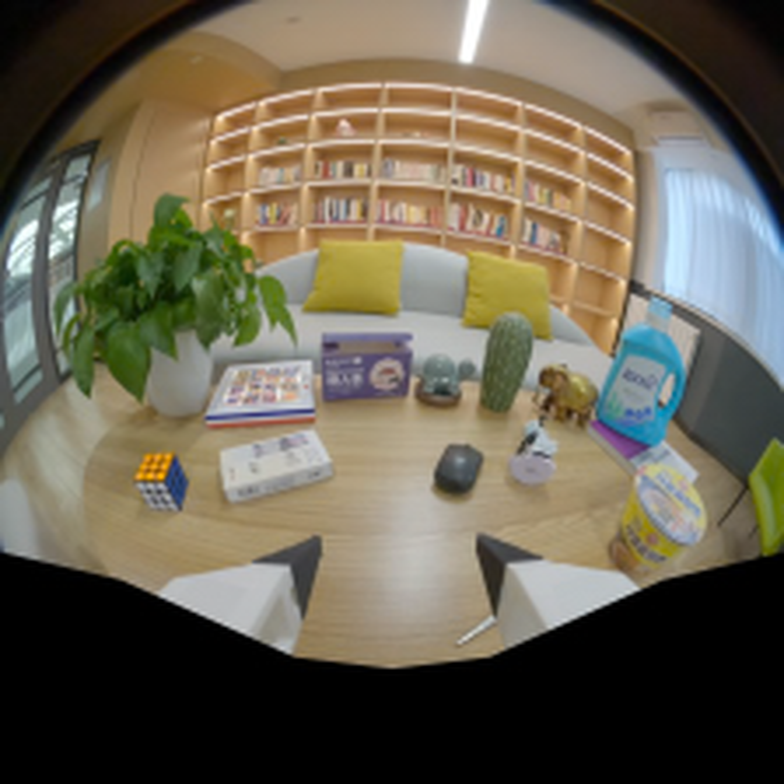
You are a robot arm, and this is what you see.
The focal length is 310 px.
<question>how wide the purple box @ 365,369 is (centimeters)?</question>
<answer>16 centimeters.</answer>
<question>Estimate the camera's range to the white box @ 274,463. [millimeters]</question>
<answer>361 millimeters.</answer>
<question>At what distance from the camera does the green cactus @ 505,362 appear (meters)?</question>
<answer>0.50 meters.</answer>
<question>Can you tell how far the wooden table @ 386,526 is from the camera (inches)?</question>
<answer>13 inches.</answer>
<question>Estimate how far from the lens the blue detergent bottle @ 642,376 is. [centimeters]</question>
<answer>41 centimeters.</answer>
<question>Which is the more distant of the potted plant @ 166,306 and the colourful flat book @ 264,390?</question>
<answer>The colourful flat book.</answer>
